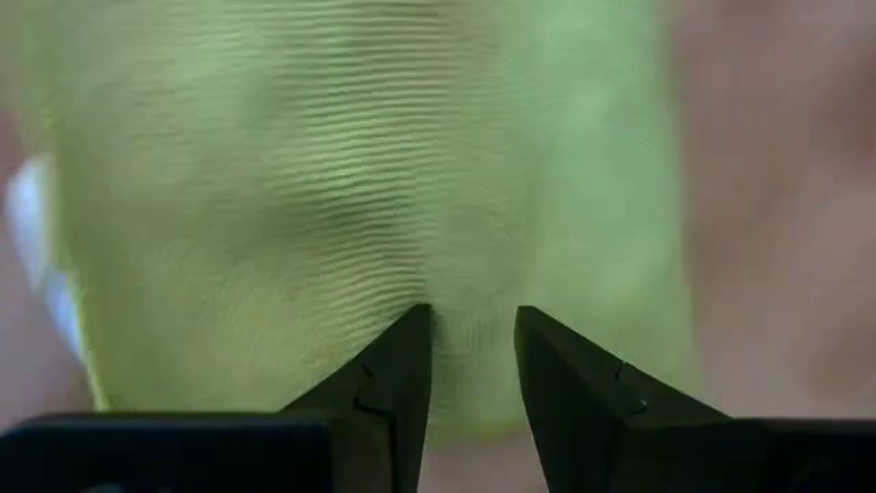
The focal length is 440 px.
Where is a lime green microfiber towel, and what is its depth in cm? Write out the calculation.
Position in the image: (338, 159)
Edges: (52, 219), (678, 219)
Apparent span = 678 - 52 = 626 px
Physical span ≈ 15.4 cm
Distance = focal length × physical span / apparent span = 440 × 15.4 / 626 = 10.8 cm
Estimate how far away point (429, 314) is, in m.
0.100
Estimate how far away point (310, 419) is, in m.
0.035
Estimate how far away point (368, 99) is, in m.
0.100
